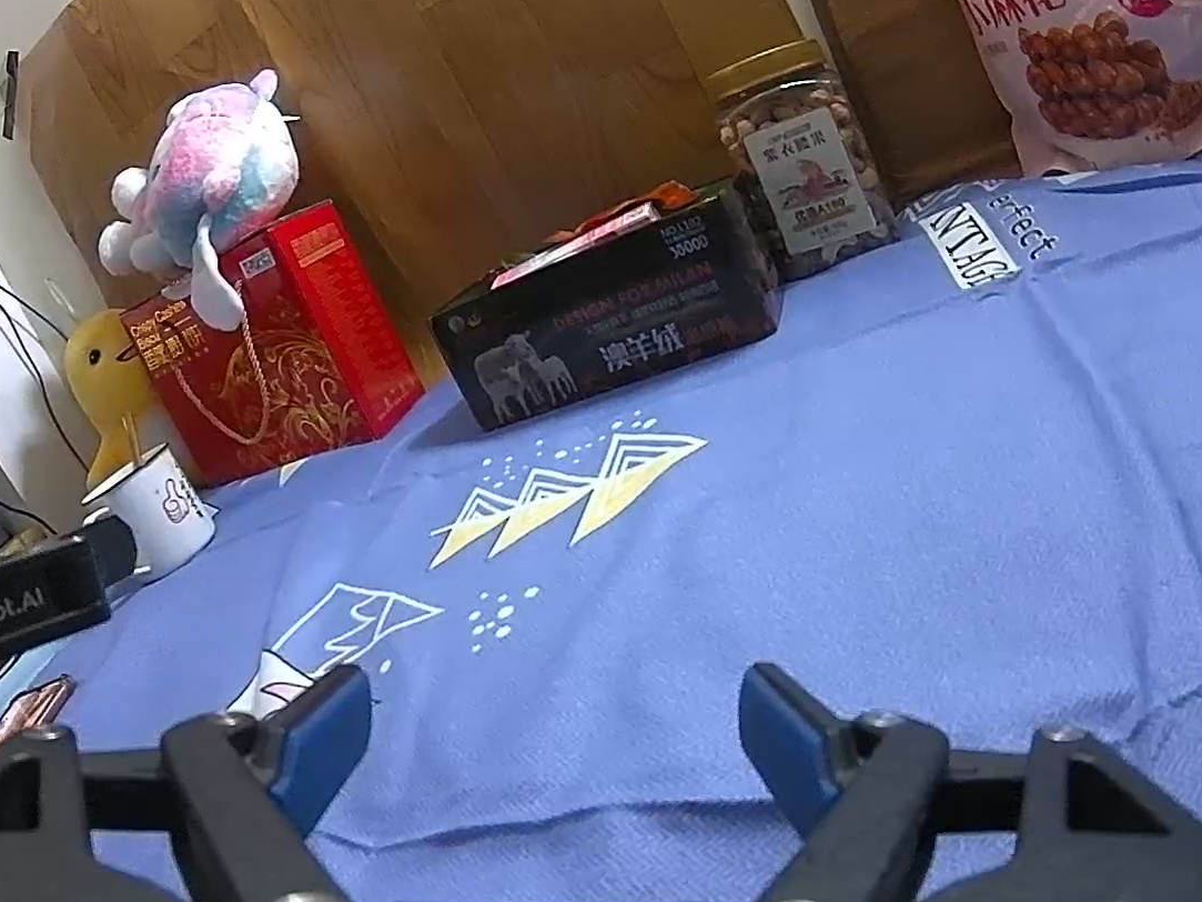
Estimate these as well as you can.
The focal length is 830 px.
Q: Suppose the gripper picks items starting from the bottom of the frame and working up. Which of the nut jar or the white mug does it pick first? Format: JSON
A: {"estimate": "the white mug"}
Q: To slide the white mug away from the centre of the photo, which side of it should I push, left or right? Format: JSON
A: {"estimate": "right"}
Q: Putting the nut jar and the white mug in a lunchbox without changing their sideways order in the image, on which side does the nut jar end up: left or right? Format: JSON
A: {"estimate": "right"}
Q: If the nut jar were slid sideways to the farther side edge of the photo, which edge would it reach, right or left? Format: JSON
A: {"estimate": "left"}
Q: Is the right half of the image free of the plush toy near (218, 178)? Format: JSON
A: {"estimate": "yes"}
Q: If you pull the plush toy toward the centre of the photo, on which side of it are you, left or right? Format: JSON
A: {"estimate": "right"}
